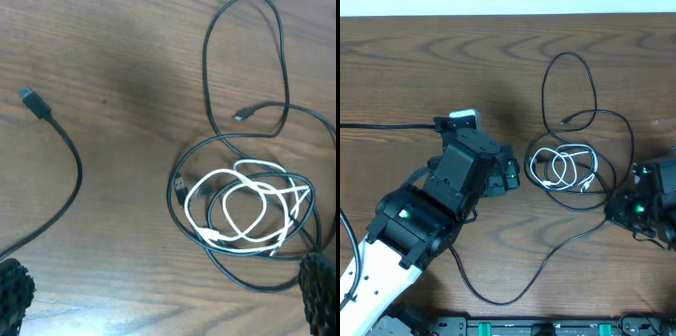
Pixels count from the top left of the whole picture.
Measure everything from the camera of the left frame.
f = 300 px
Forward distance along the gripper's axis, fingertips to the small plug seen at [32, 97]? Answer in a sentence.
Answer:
Moving straight along its axis, the tool tip reaches the level of the small plug seen at [32, 97] after 9.9 in.
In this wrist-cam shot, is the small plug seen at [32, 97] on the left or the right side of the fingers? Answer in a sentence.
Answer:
To reach the small plug seen at [32, 97], the hand has to go left.
